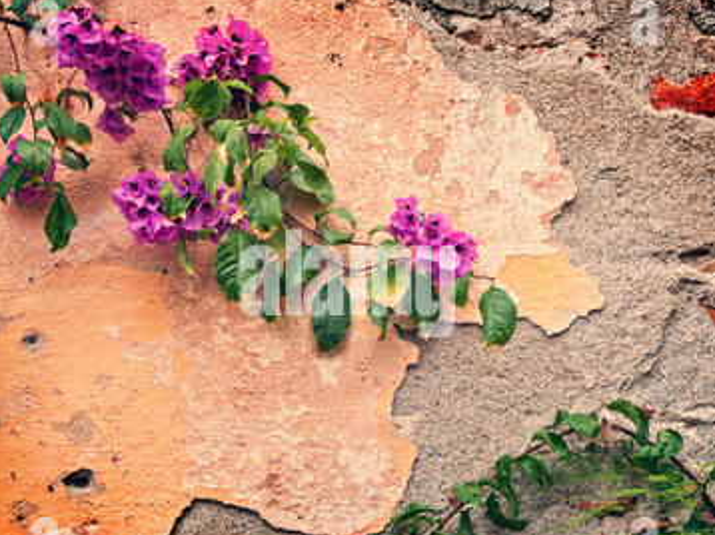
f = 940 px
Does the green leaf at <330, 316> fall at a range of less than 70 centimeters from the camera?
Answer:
nope
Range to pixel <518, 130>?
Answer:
99.2 centimeters, roughly.
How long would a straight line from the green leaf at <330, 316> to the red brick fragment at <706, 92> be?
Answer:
That's roughly 46.0 centimeters.
